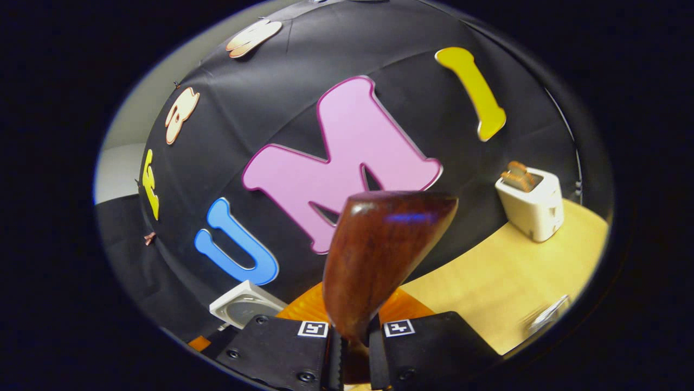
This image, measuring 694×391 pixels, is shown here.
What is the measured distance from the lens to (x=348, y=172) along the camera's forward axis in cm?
33.1

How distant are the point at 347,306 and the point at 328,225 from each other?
318 mm

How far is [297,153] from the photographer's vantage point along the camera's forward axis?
31.9 centimetres

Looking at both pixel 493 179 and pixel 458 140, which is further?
pixel 493 179

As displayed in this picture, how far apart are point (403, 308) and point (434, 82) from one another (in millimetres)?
426

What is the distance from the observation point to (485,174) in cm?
34.5

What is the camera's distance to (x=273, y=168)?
330mm

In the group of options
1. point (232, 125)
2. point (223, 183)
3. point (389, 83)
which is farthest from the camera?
point (223, 183)

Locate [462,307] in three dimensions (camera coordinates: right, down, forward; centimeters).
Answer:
(29.7, 31.7, 29.7)

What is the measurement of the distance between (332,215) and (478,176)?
14.84 inches

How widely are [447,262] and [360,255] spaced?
55.4cm

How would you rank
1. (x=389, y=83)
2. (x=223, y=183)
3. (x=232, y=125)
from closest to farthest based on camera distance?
(x=389, y=83), (x=232, y=125), (x=223, y=183)

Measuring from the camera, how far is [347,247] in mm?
60

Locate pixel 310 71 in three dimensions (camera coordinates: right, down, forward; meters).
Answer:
(-0.079, -0.307, 0.264)

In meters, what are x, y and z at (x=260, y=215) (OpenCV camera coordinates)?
(-0.207, 0.042, 0.372)

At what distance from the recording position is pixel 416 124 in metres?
0.296

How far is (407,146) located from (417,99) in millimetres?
118

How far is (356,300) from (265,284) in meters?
0.534

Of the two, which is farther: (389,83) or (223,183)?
(223,183)

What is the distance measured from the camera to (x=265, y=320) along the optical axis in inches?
2.48

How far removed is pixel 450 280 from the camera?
0.418 meters

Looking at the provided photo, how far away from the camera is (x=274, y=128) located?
30.7 centimetres

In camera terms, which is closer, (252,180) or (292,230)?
(252,180)
